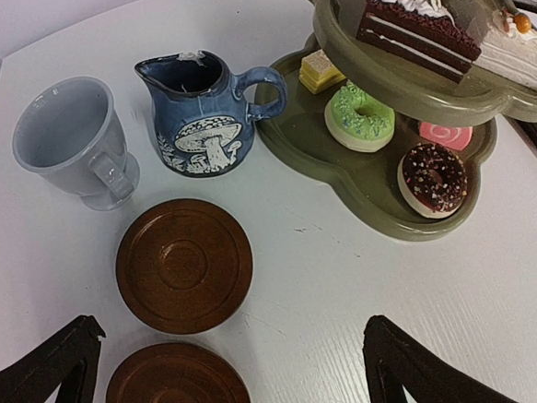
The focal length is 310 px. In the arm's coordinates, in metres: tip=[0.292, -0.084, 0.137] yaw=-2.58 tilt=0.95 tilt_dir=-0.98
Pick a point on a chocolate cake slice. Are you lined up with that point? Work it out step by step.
Chocolate cake slice: at (406, 22)
Going straight down, the gripper lands at: (242, 337)
Error right in the image ~ 0.096 m
Error up in the image ~ 0.142 m
Image right, in the arm's axes = (cos(yaw), sin(yaw)) = (cos(-2.58), sin(-2.58)) = (-0.846, -0.533)
Image up, in the arm's axes = (-sin(yaw), cos(yaw)) = (0.533, -0.846)
Move = error right * image right + error up * image up = 0.096 * (-0.846, -0.533) + 0.142 * (0.533, -0.846) = (-0.006, -0.171) m
Goal = tip + move = (0.292, -0.084) + (-0.006, -0.171) = (0.286, -0.255) m
Length of the move = sqrt((-0.006)**2 + (-0.171)**2) = 0.171 m
Lined up (within 0.02 m)? 0.171 >= 0.02, so no
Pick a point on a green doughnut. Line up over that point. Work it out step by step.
Green doughnut: at (359, 121)
Going straight down, the gripper lands at: (242, 337)
Error right in the image ~ 0.106 m
Error up in the image ~ 0.168 m
Image right, in the arm's axes = (cos(yaw), sin(yaw)) = (cos(-2.58), sin(-2.58)) = (-0.846, -0.533)
Image up, in the arm's axes = (-sin(yaw), cos(yaw)) = (0.533, -0.846)
Move = error right * image right + error up * image up = 0.106 * (-0.846, -0.533) + 0.168 * (0.533, -0.846) = (0.000, -0.199) m
Goal = tip + move = (0.292, -0.084) + (0.000, -0.199) = (0.292, -0.283) m
Length of the move = sqrt(0.000**2 + (-0.199)**2) = 0.199 m
Lined up already (within 0.02 m)? 0.199 >= 0.02, so no
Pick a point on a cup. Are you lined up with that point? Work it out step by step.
Cup: at (69, 139)
Going straight down, the gripper lands at: (242, 337)
Error right in the image ~ -0.142 m
Error up in the image ~ 0.144 m
Image right, in the arm's axes = (cos(yaw), sin(yaw)) = (cos(-2.58), sin(-2.58)) = (-0.846, -0.533)
Image up, in the arm's axes = (-sin(yaw), cos(yaw)) = (0.533, -0.846)
Move = error right * image right + error up * image up = -0.142 * (-0.846, -0.533) + 0.144 * (0.533, -0.846) = (0.197, -0.046) m
Goal = tip + move = (0.292, -0.084) + (0.197, -0.046) = (0.489, -0.130) m
Length of the move = sqrt(0.197**2 + (-0.046)**2) = 0.202 m
Lined up (within 0.02 m)? 0.202 >= 0.02, so no
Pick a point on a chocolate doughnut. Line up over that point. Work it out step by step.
Chocolate doughnut: at (431, 172)
Going straight down, the gripper lands at: (242, 337)
Error right in the image ~ 0.164 m
Error up in the image ~ 0.116 m
Image right, in the arm's axes = (cos(yaw), sin(yaw)) = (cos(-2.58), sin(-2.58)) = (-0.846, -0.533)
Image up, in the arm's axes = (-sin(yaw), cos(yaw)) = (0.533, -0.846)
Move = error right * image right + error up * image up = 0.164 * (-0.846, -0.533) + 0.116 * (0.533, -0.846) = (-0.077, -0.186) m
Goal = tip + move = (0.292, -0.084) + (-0.077, -0.186) = (0.215, -0.270) m
Length of the move = sqrt((-0.077)**2 + (-0.186)**2) = 0.201 m
Lined up already (within 0.02 m)? 0.201 >= 0.02, so no
